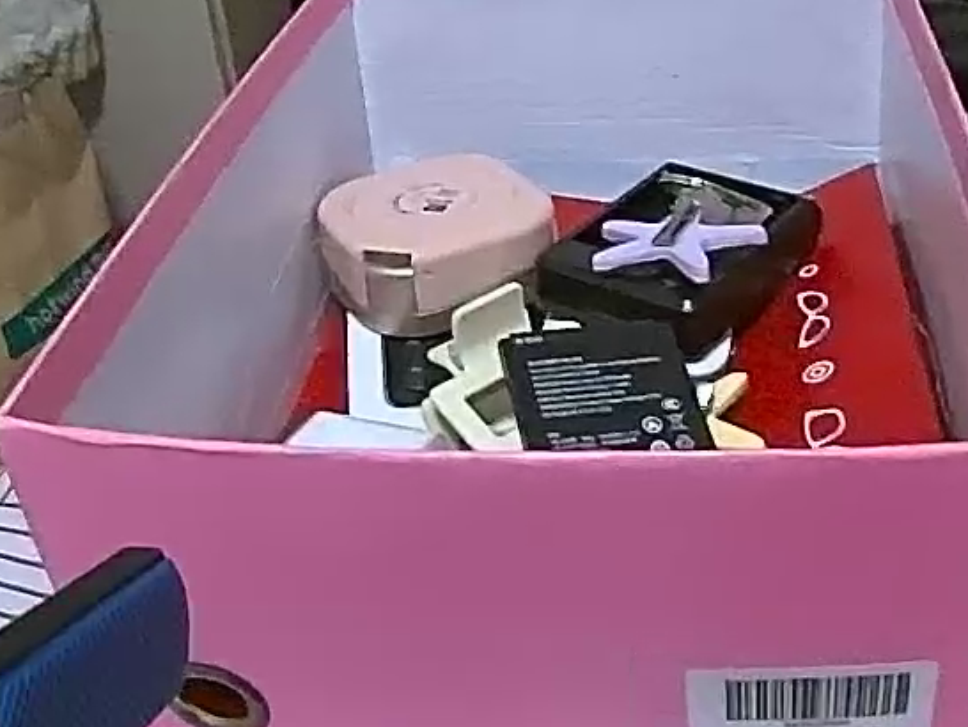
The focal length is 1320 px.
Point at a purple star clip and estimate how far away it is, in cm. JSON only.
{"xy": [685, 231], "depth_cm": 40.4}
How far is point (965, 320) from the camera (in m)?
0.318
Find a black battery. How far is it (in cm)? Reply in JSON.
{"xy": [598, 389], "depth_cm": 34.8}
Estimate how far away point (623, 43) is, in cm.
48.0
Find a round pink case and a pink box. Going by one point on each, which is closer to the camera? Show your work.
Round pink case: at (431, 231), depth: about 41.3 cm
Pink box: at (527, 577), depth: about 23.5 cm
Comparison: 23.5 < 41.3
Answer: pink box
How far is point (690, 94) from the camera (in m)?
0.486
